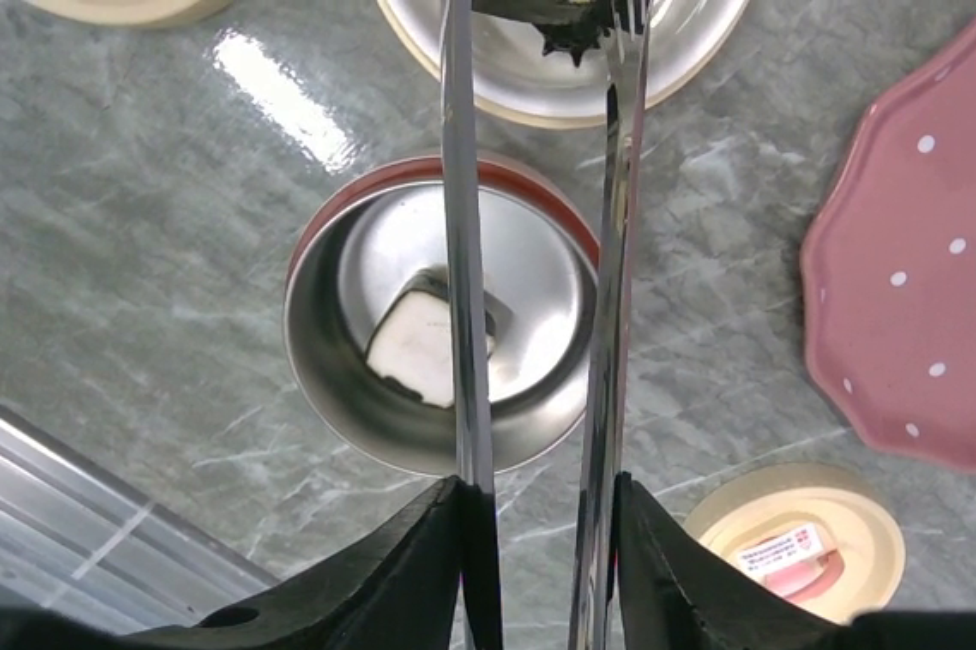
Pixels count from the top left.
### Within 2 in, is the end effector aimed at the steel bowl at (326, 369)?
no

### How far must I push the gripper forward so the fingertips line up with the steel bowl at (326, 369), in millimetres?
87 mm

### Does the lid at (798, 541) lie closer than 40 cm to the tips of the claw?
yes

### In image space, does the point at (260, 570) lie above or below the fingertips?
below

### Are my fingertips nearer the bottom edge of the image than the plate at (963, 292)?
yes

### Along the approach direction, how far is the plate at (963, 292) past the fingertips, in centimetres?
13.5 cm

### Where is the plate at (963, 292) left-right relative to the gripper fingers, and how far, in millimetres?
right 171 mm

